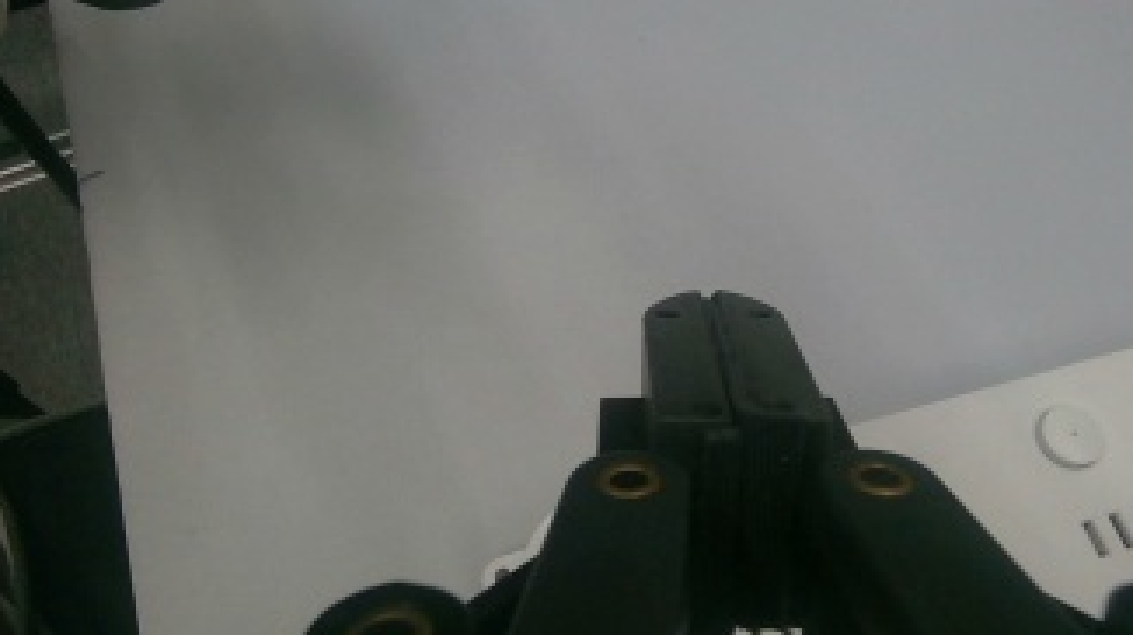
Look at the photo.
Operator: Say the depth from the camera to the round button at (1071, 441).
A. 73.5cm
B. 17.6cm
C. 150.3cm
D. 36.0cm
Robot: B
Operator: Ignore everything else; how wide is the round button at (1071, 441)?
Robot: 1.5cm
